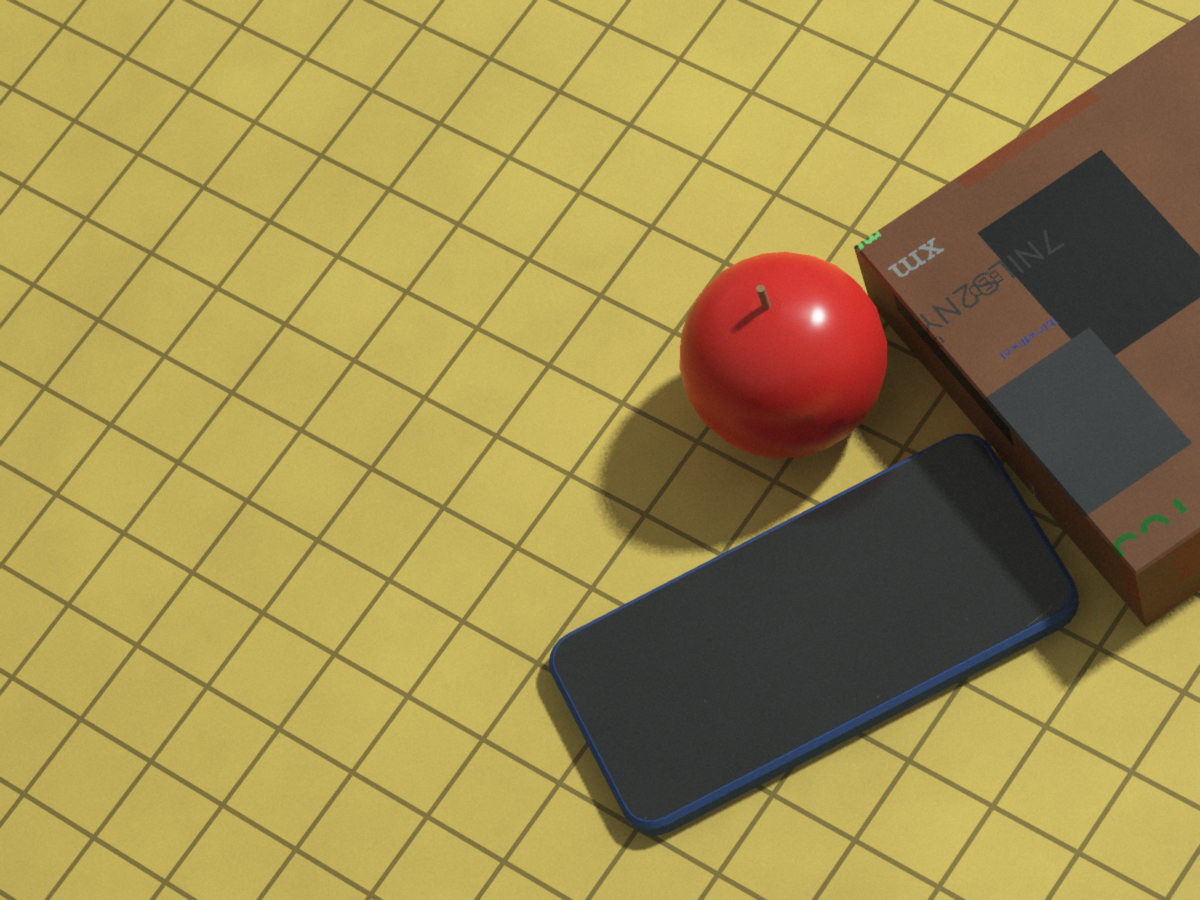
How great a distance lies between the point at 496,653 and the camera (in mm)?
1142

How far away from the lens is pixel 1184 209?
1.126 meters

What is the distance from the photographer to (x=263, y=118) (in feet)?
4.129

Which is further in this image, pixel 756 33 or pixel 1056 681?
pixel 756 33

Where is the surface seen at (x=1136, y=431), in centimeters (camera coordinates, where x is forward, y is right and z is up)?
(109.4, 15.4, 0.5)

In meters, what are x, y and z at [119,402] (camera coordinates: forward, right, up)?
(1.216, -0.153, 0.015)

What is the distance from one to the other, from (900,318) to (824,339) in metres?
0.046

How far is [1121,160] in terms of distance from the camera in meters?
1.139

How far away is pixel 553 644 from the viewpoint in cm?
114.0

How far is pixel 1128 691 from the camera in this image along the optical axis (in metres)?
1.093

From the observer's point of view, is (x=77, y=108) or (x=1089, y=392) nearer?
(x=1089, y=392)

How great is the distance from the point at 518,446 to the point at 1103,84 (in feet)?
0.689

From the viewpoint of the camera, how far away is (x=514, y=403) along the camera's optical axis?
1.184m

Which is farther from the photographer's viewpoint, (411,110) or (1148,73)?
(411,110)

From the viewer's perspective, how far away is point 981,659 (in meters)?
1.100

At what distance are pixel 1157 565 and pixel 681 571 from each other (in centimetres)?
14.9

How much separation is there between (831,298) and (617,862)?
0.577 feet

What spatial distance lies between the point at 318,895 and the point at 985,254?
273mm

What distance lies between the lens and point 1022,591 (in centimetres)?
110.6

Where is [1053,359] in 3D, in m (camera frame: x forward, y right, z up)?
(1.111, 0.132, 0.026)

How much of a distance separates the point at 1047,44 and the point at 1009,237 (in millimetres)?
99
